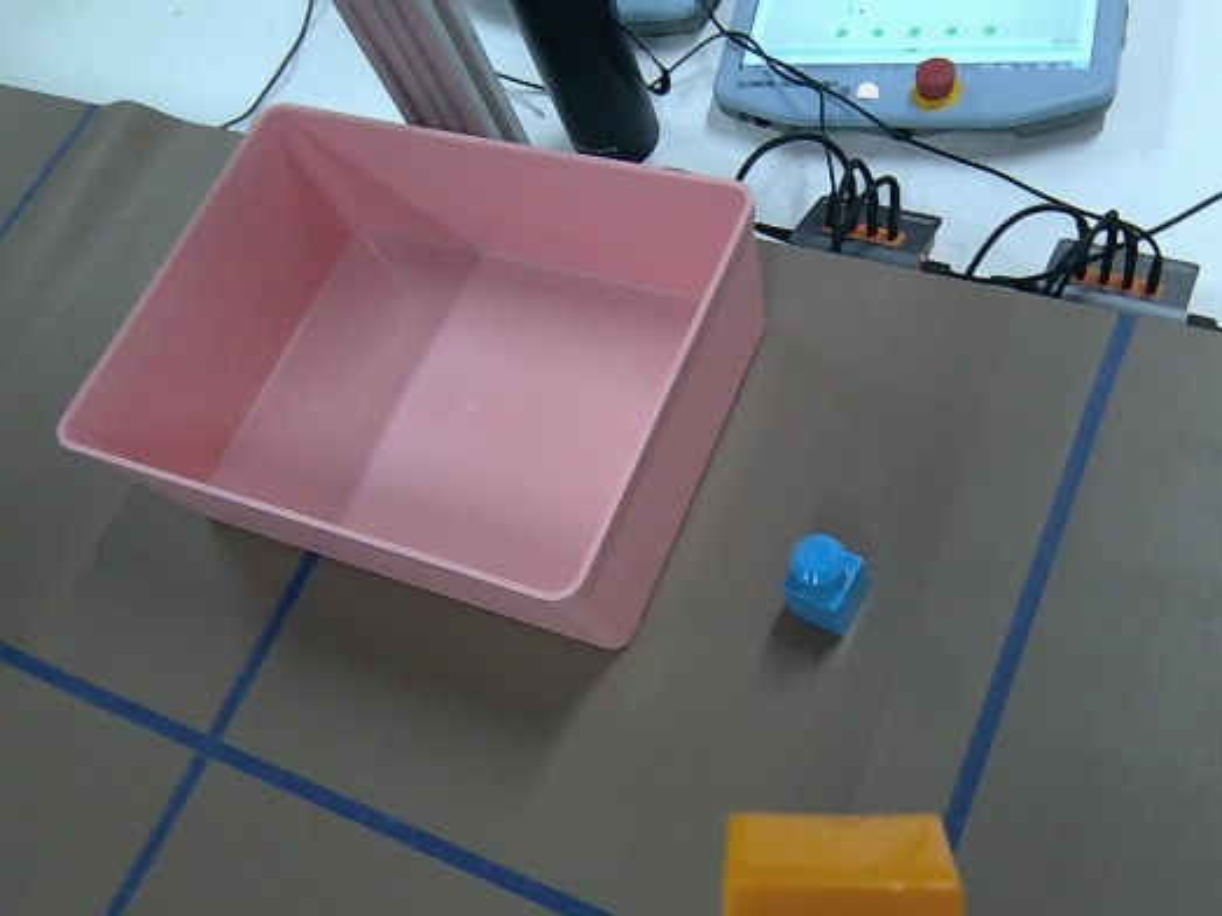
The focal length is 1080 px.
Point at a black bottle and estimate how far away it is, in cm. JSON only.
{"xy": [573, 36], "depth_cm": 74.0}
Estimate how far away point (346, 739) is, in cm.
58.4
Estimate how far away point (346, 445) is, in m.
0.662
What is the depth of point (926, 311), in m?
0.626
